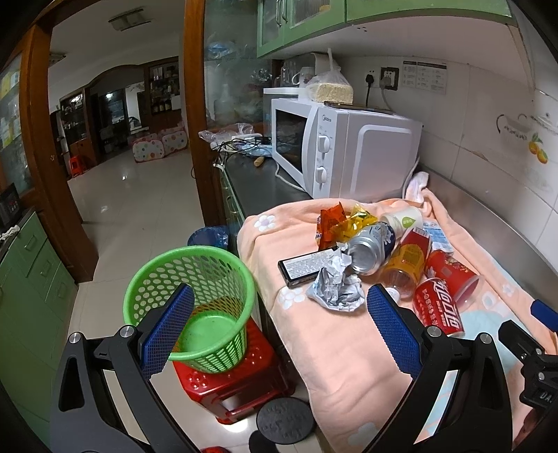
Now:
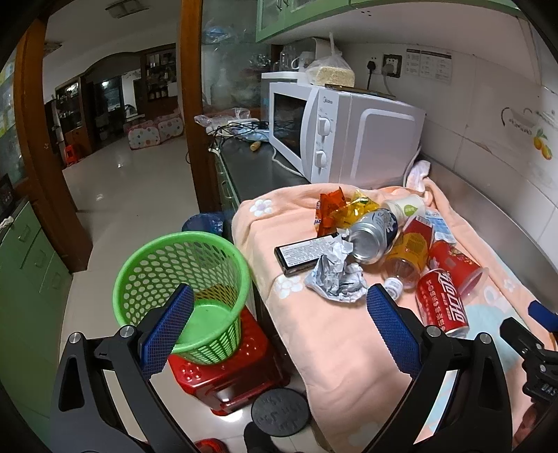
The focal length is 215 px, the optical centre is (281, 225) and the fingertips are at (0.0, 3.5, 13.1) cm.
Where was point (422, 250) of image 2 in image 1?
[418, 260]
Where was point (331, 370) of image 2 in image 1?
[332, 375]
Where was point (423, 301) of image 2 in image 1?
[420, 309]
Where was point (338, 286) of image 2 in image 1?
[337, 297]
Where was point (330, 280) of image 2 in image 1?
[330, 291]
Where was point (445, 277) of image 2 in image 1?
[440, 285]
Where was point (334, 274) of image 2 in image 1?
[333, 285]
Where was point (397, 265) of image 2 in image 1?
[394, 276]
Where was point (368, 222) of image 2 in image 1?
[365, 236]
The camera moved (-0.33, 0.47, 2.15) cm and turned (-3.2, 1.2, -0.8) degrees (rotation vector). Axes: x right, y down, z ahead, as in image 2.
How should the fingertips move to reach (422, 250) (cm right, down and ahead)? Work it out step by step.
Same point in image 1: (418, 260)
Lens distortion: large, but it mostly cancels out here
Corrected for the turn = (418, 260) rotated by (3.2, -1.2, 0.8) degrees = (410, 249)
Parallax in x = 410 - 422 = -12 px
Pixels from centre = 410 - 281 = 129 px
Depth = (focal length * move right - pixels from centre * move ahead) / parallax = (215 * (-0.33) - 129 * 2.15) / (-12) = (-70.95 - 277.35) / (-12) = -348.3 / (-12) = 29.0 cm
Right of the camera ~ 22.7 cm
Down from the camera ~ 4.0 cm
From the fingertips = (right, down, depth) - fingertips = (22.7, 4.0, 29.0) - (0.0, 3.5, 13.1) = (22.7, 0.5, 15.9) cm
Between the fingers? no
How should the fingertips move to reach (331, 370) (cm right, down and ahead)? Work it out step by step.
Same point in image 1: (332, 375)
Lens distortion: too large to triangulate
Depth by eye ~ 20.9 cm
Right of the camera ~ 6.1 cm
Down from the camera ~ 17.3 cm
From the fingertips = (right, down, depth) - fingertips = (6.1, 17.3, 20.9) - (0.0, 3.5, 13.1) = (6.1, 13.8, 7.8) cm
Between the fingers? no
